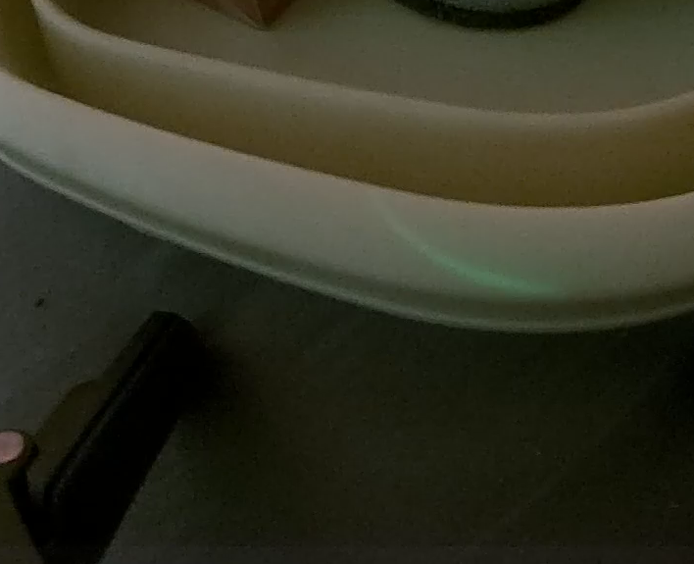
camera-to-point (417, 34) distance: 11.5 cm.
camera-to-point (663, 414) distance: 10.5 cm.
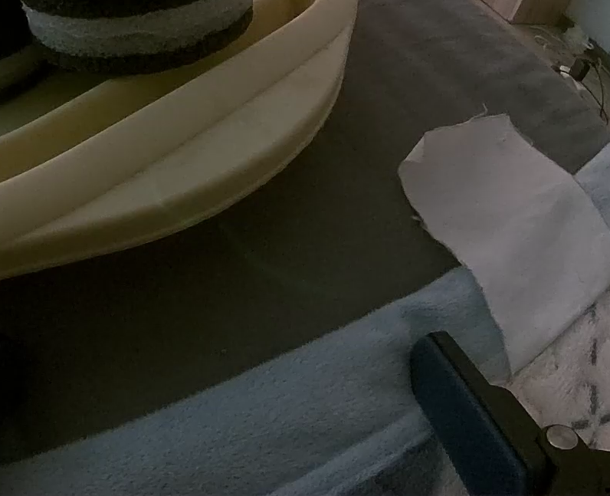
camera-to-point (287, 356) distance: 11.4 cm.
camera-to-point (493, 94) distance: 19.3 cm.
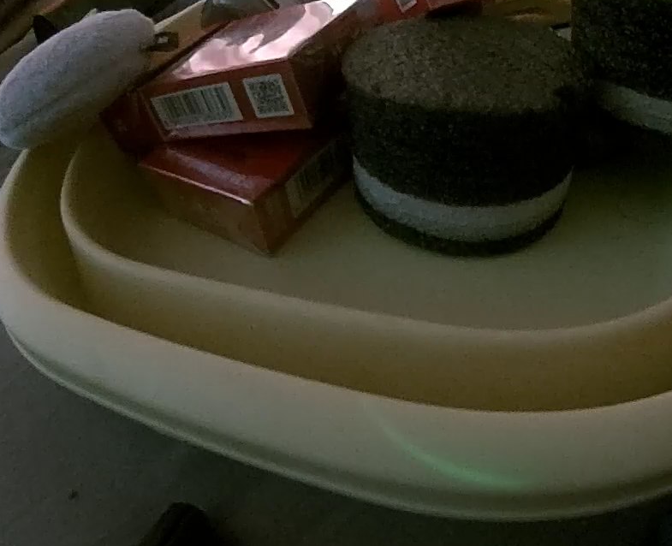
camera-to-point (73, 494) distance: 12.2 cm.
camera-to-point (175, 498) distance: 11.8 cm.
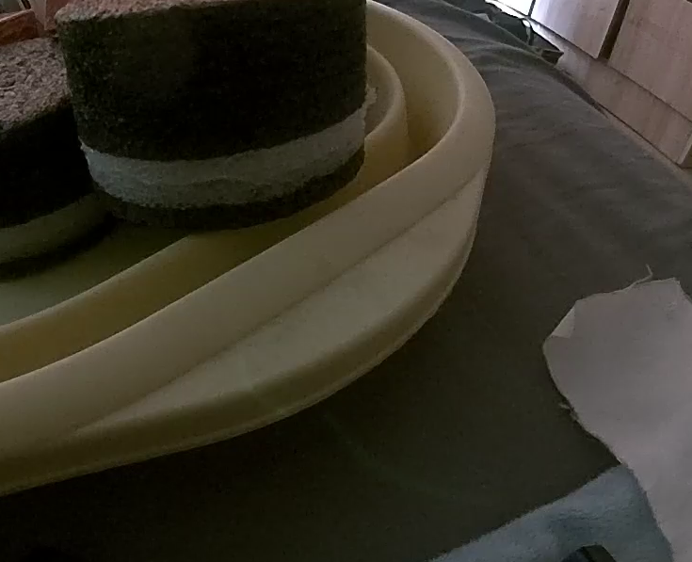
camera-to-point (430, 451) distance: 12.6 cm.
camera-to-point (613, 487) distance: 12.0 cm.
